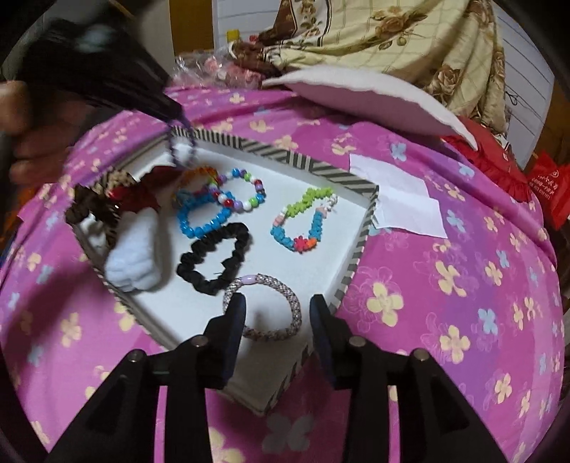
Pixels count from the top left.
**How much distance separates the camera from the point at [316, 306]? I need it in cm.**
I'd estimate 10.8 cm.

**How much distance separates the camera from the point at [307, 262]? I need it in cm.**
I'd estimate 19.2 cm.

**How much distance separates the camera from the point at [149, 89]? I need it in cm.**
I'd estimate 12.7 cm.

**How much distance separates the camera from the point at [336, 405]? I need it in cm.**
I'd estimate 12.0 cm.

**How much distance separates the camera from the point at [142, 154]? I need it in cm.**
I'd estimate 27.5 cm.

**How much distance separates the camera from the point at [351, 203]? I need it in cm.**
I'd estimate 23.5 cm.

